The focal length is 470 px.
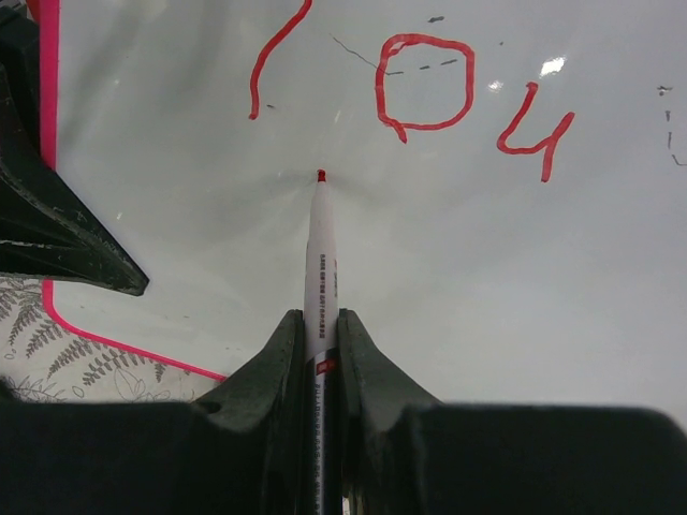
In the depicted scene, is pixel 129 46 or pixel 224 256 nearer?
pixel 129 46

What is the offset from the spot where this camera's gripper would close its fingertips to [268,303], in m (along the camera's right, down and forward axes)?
(-0.031, 0.004, 0.090)

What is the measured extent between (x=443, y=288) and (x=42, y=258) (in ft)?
0.624

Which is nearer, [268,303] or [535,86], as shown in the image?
[535,86]

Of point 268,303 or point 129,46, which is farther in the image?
point 268,303

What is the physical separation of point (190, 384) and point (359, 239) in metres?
0.184

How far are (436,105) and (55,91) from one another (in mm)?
136

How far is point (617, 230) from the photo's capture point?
0.189 m

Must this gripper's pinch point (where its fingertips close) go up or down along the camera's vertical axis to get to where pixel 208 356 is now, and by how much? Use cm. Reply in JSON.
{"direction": "down", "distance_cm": 4.1}

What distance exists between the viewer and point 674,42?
0.141 m

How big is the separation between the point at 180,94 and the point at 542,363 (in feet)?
0.729

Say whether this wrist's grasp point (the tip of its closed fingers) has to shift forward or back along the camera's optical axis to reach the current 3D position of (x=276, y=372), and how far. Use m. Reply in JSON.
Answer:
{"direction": "back", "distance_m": 0.058}

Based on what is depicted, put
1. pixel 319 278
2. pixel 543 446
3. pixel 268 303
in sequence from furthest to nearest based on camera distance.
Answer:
pixel 268 303 > pixel 319 278 > pixel 543 446

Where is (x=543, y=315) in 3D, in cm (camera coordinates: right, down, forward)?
(9.7, 2.9, 22.9)

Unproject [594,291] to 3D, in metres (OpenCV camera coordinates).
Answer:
(0.114, 0.015, 0.214)

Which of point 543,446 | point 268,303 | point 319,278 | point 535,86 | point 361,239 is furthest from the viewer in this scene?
point 268,303

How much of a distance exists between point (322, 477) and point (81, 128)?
6.17 inches

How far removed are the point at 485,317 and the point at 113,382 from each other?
0.238 metres

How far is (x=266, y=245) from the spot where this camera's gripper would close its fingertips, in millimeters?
72

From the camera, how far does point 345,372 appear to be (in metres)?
0.095

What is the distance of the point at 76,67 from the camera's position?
0.511 ft

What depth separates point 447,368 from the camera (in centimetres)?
26.7

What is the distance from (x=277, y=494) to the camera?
0.221ft

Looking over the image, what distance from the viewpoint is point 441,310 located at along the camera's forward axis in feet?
0.759

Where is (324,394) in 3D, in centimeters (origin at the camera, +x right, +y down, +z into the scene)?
(-0.4, 3.2, 10.7)

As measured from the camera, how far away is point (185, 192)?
7.54 inches

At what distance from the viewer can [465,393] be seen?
11.16 inches
